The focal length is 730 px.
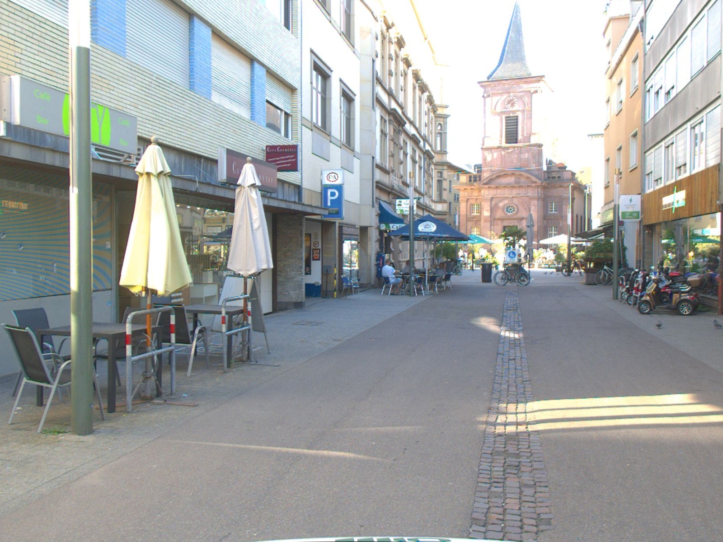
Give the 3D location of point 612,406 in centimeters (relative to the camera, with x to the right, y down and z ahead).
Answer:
(266, 137, 778)

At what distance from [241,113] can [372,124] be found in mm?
13842

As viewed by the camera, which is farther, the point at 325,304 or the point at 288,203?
the point at 325,304

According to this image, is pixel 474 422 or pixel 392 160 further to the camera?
pixel 392 160

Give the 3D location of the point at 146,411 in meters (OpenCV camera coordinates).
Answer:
(-2.13, 1.33, 7.21)

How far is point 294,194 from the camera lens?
800 inches

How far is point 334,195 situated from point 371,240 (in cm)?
891

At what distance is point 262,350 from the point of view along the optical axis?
1174 centimetres

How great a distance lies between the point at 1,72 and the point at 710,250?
67.7ft

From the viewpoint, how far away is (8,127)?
761 cm

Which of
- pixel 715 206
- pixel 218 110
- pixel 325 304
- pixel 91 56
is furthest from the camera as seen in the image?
pixel 325 304

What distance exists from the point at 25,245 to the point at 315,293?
55.6 feet

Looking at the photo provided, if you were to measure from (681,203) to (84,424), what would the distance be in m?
21.6

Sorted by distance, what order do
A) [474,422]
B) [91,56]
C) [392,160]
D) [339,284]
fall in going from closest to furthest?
1. [91,56]
2. [474,422]
3. [339,284]
4. [392,160]

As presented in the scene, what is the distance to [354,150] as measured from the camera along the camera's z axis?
28.3 meters

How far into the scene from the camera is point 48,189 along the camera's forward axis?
9532 mm

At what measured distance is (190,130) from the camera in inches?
530

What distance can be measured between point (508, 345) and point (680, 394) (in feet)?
17.1

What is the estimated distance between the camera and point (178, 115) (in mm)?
13000

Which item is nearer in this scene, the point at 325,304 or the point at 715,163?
the point at 715,163

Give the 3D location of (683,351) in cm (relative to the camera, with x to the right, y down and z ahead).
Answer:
(539, 129, 1228)

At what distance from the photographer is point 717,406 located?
25.6ft

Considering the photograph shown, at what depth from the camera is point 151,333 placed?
7.66 metres
